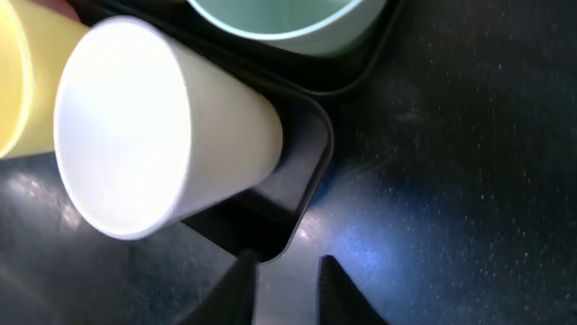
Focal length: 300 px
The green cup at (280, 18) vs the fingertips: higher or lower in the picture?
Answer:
In the picture, the green cup at (280, 18) appears higher than the fingertips.
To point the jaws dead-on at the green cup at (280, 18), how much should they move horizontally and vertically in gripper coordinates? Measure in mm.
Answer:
You'd move 6 mm to the left and 71 mm up.
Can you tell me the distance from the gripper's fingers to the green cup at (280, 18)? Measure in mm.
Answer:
Roughly 140 mm.
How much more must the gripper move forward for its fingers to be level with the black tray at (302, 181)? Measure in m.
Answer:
Looks like 0.089 m.
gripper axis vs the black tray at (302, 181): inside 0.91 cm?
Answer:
nope
